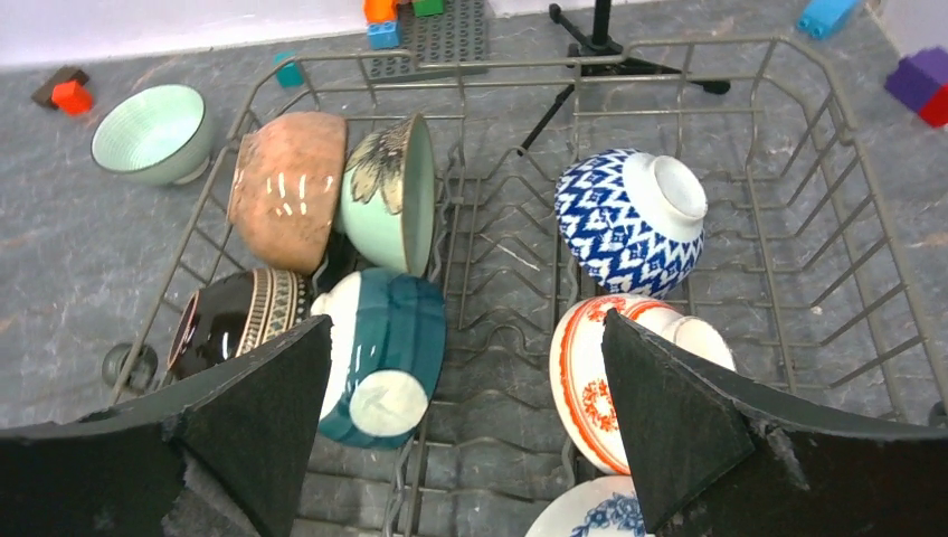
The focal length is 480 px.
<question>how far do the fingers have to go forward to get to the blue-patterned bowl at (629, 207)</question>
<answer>About 135 mm.</answer>
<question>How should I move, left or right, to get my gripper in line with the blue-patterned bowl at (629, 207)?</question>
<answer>Right.</answer>
